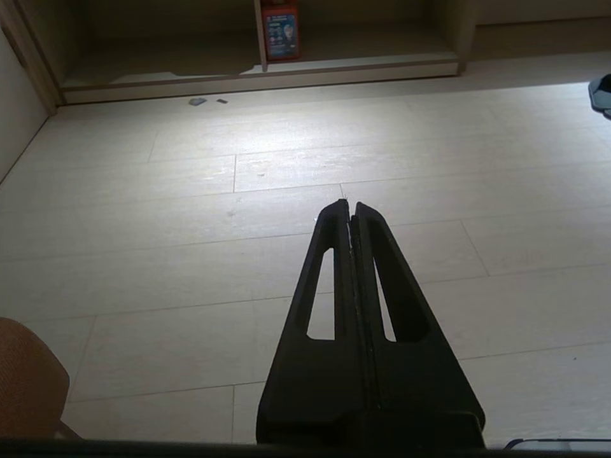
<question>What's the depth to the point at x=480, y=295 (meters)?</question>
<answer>It's 0.916 meters away.</answer>
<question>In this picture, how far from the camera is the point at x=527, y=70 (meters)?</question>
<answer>It's 1.706 meters away.</answer>
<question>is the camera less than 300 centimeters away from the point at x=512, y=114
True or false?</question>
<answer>true</answer>
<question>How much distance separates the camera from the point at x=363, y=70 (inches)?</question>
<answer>Depth: 64.9 inches.</answer>
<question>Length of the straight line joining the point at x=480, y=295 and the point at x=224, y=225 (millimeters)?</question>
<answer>Somewhere around 662 millimeters.</answer>
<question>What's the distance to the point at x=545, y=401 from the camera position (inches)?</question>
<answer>29.2 inches from the camera.</answer>
